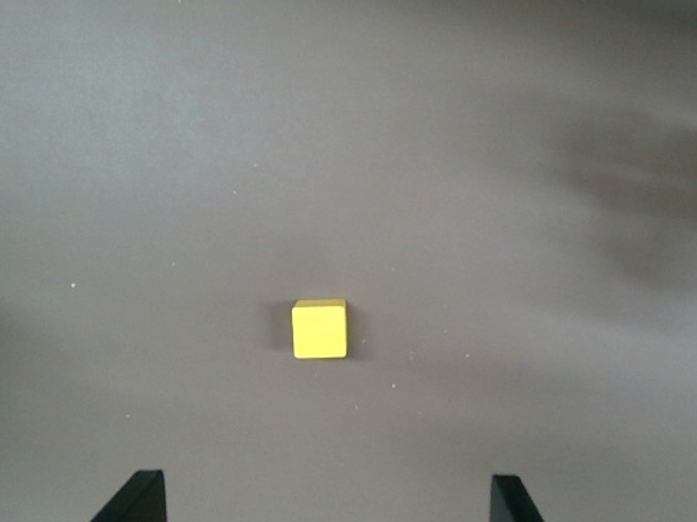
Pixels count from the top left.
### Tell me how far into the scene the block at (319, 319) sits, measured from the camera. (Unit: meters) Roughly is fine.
0.52 metres

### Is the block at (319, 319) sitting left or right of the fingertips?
left

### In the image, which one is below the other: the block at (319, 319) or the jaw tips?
the jaw tips

